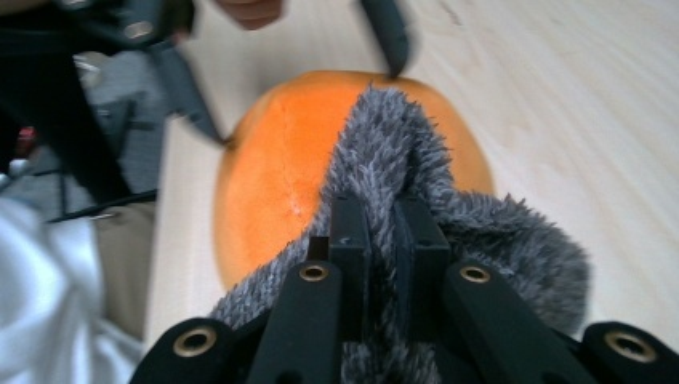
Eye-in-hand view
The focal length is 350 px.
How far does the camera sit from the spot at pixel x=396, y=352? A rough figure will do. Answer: I'd say 3 inches.
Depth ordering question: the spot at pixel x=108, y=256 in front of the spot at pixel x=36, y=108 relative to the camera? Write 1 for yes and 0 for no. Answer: 1
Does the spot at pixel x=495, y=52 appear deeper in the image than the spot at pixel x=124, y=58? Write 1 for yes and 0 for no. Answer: 0
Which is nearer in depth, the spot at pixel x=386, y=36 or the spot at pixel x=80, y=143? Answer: The spot at pixel x=386, y=36 is nearer.
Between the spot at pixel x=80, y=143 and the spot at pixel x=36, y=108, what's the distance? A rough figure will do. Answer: It's about 2 inches.
